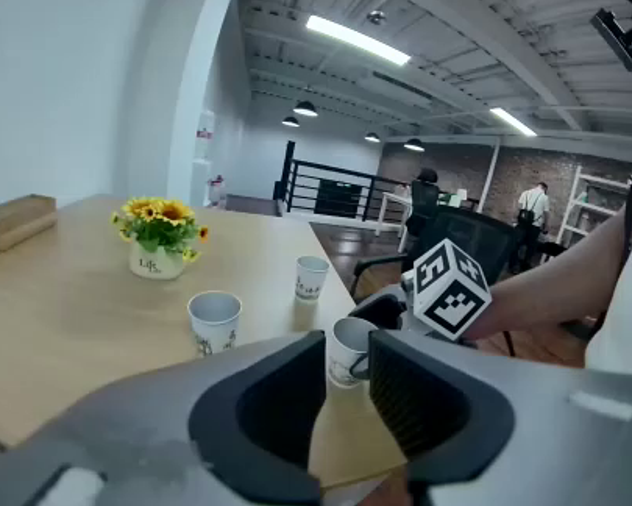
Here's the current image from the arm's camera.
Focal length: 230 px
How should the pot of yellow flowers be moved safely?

Hold it by the white pot and keep it upright so the flowers aren't crushed.

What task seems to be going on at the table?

Someone seems to be using grippers to pick up or move cups on the table.

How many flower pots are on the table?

There is one flower pot on the table.

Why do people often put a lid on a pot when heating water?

A lid traps heat, so the water boils sooner and uses less energy.

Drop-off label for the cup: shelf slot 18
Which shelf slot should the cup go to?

Shelf slot 18

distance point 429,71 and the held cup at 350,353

approximately 4.11m

